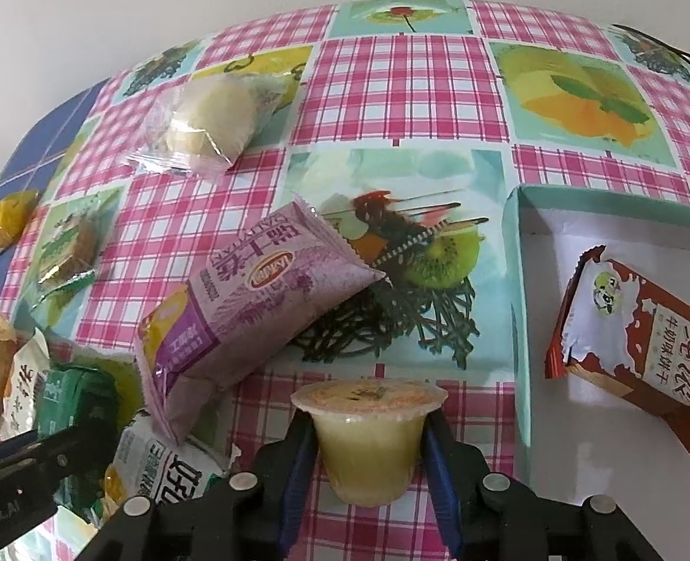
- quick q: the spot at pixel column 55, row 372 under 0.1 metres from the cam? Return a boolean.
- False
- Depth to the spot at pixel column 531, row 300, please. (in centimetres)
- 13 centimetres.
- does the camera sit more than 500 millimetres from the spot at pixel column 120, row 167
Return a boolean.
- False
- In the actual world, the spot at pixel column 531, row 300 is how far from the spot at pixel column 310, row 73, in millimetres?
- 209 millimetres.
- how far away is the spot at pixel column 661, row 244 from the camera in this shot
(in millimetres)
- 127 millimetres.
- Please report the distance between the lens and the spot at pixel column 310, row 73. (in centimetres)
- 23 centimetres.
